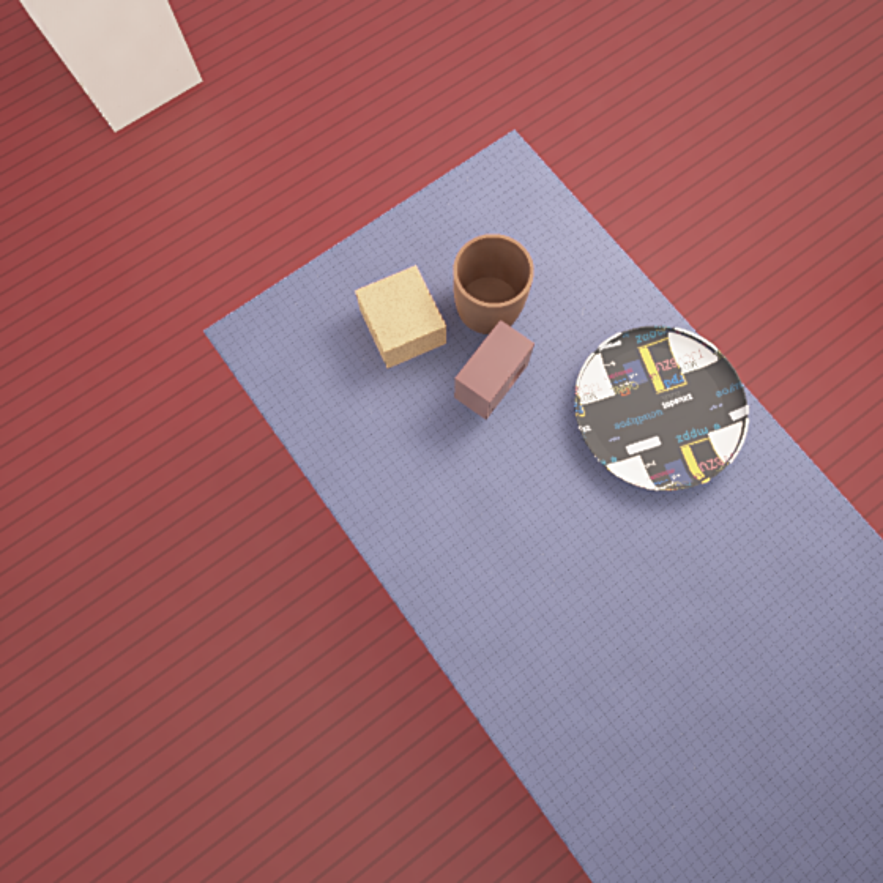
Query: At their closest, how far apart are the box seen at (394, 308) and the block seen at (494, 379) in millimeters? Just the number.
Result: 51
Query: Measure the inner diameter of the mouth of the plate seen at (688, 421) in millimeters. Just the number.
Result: 203
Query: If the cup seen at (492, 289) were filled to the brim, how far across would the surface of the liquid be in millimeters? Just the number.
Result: 85
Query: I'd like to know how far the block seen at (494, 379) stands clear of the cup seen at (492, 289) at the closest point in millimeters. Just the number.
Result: 7
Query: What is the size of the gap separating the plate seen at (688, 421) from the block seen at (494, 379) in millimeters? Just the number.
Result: 63
